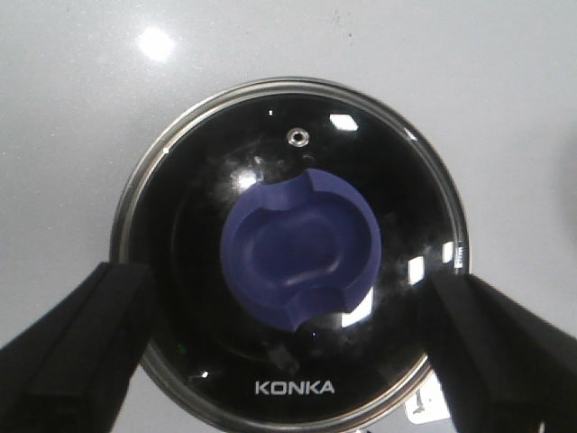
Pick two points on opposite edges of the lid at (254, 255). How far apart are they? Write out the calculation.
True span ≈ 17.0 cm
Edges: (111, 255), (467, 255)
Apparent span = 467 - 111 = 356 px
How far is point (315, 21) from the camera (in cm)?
31.8
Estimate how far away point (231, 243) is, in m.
0.162
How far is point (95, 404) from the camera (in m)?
0.071
